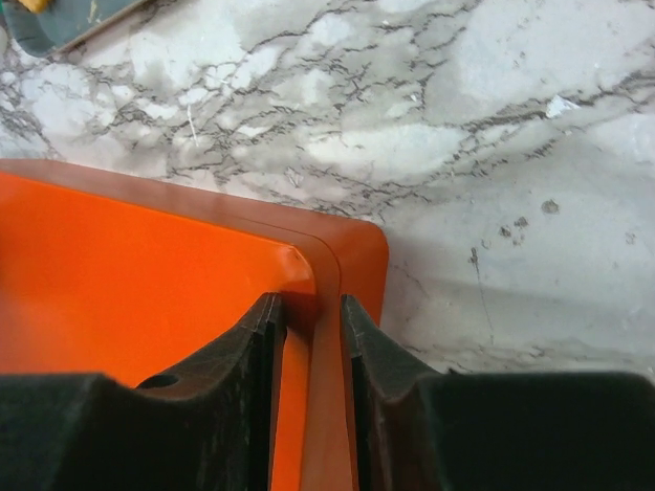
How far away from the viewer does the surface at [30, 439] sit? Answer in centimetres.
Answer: 3.1 cm.
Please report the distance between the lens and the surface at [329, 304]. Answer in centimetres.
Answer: About 14.5 cm.
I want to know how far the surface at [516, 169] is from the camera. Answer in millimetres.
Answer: I'd say 163 mm.
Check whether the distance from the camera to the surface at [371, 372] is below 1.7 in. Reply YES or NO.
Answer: NO
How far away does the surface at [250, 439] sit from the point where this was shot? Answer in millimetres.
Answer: Depth: 88 mm.
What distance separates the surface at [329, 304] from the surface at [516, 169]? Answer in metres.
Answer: I'd say 0.092 m.
